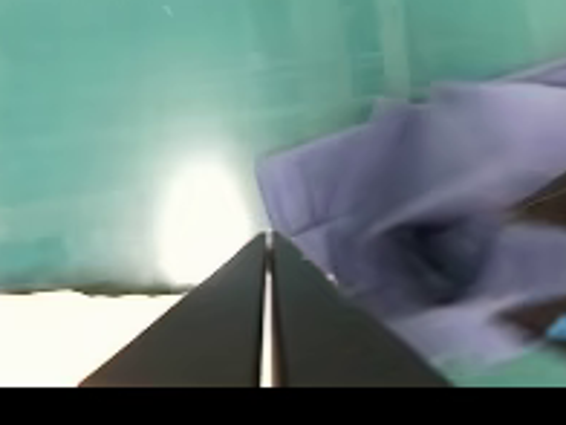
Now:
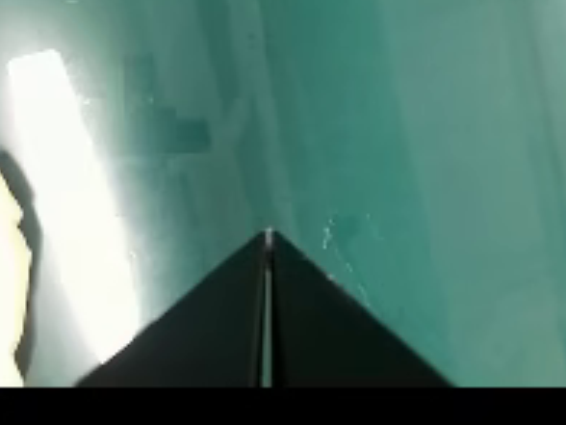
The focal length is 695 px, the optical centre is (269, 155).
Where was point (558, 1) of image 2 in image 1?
out of view
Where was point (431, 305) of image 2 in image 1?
out of view
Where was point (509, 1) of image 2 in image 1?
out of view
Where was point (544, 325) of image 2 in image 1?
out of view
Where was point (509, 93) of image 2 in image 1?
out of view
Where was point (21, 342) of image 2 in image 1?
out of view
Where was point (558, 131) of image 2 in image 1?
out of view
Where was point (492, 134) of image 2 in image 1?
out of view
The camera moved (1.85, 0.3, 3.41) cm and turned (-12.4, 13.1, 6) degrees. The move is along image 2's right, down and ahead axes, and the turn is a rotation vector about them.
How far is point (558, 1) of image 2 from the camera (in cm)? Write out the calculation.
In image 1: out of view, so can't triangulate
Depth ≈ 46.7 cm
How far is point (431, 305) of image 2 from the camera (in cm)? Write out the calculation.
In image 1: out of view, so can't triangulate
Depth ≈ 47.6 cm
